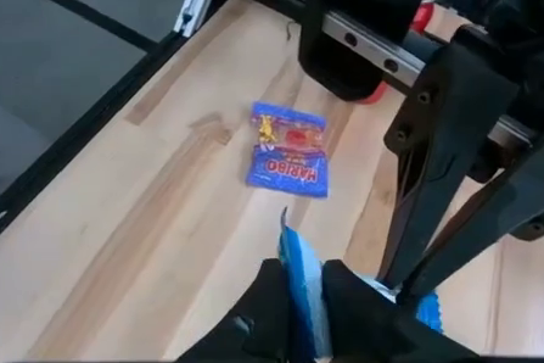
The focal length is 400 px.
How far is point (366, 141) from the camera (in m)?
0.40
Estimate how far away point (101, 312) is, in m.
0.26
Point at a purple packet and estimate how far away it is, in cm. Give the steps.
Pixel: (291, 149)
Edges: (253, 147), (325, 153)
Size in the image = sqrt((325 - 253)**2 + (153 - 147)**2) = 72 px
Actual size ~ 6.7 cm
Distance = focal length * actual size / size in the image = 400 * 6.7 / 72 = 37.2 cm
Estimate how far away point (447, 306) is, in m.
0.33
